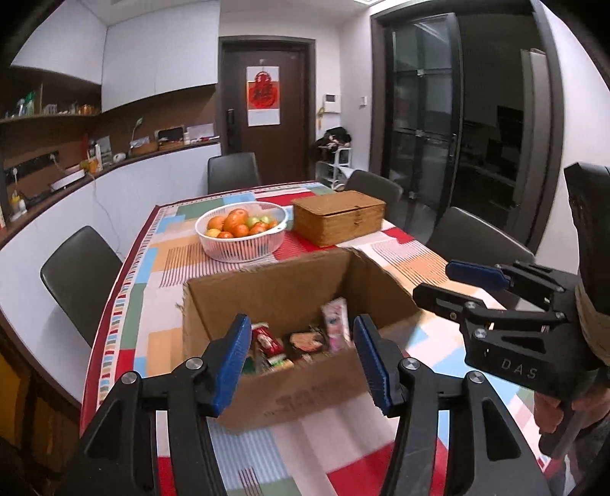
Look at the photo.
Compare the spot at pixel column 226, row 118 with the spot at pixel column 190, row 168: which one is closer to the camera? Answer in JSON.
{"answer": "spot at pixel column 190, row 168"}
depth of the spot at pixel column 421, row 127
Report lengths in cm. Answer in JSON.
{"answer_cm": 135}
Looking at this photo, what's the depth of the spot at pixel column 321, row 219 (cm)? Answer in JSON.
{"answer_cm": 58}
